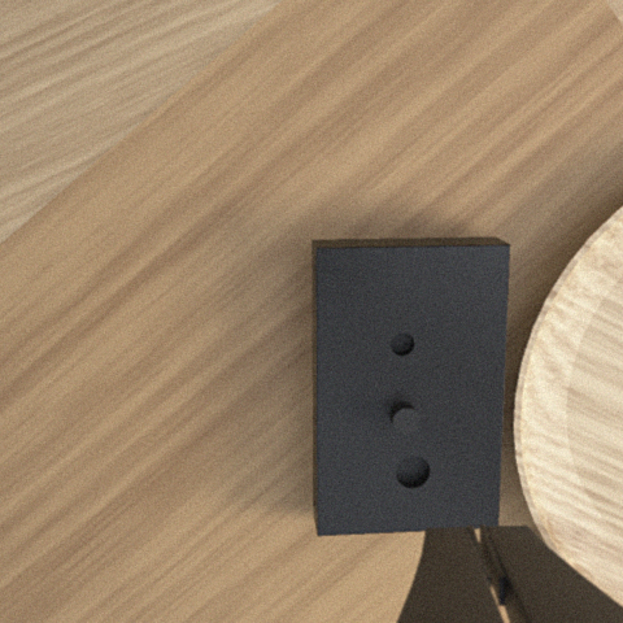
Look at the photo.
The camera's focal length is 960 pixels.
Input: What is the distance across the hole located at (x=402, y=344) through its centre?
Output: about 0.4 inches
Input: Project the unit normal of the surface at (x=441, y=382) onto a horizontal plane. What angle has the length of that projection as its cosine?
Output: about 90 degrees
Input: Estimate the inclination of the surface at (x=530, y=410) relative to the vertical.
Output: about 61 degrees
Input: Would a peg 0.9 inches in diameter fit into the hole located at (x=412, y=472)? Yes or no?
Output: no
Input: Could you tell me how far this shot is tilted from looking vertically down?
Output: about 13 degrees
